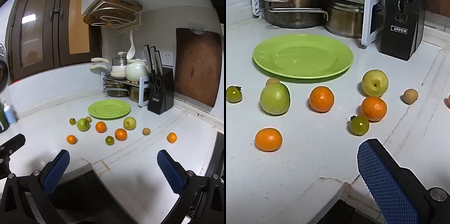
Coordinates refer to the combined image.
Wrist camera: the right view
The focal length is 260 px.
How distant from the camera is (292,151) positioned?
0.344 metres

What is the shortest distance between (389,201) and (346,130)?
30.0 cm

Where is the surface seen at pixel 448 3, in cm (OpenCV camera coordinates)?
(32.9, -27.3, 62.5)

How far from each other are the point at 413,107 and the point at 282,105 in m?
0.237

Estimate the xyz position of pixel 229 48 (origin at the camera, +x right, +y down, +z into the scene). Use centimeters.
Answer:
(-26.5, -15.6, 57.5)

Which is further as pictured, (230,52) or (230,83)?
(230,52)

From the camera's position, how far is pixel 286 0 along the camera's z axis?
65.0cm

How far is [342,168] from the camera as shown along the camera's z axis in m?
0.332

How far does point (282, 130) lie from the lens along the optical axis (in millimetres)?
373

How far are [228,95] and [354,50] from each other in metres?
0.350

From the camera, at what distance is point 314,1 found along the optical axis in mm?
688

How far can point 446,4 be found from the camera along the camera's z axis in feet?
2.068

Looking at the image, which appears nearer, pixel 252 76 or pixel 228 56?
pixel 252 76

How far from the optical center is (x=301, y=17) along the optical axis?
70.0 centimetres

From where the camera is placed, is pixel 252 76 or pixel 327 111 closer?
pixel 327 111

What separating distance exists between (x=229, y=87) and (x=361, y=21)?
0.419 metres

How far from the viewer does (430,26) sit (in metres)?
0.717

